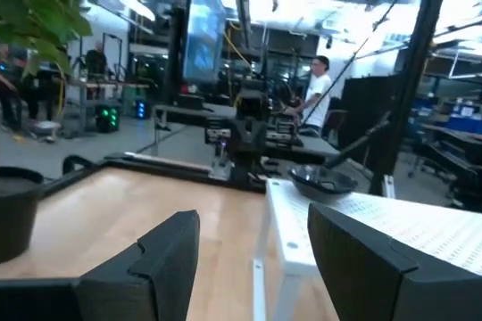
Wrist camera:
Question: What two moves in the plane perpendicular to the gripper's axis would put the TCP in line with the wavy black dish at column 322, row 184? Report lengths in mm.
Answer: You'd move 107 millimetres right and 86 millimetres down.

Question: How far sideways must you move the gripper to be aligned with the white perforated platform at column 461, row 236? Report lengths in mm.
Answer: About 252 millimetres right.

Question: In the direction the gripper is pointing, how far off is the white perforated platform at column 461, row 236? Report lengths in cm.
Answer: 17.5 centimetres more.

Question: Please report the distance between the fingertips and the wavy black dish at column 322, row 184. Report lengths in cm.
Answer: The gap is 26.2 centimetres.

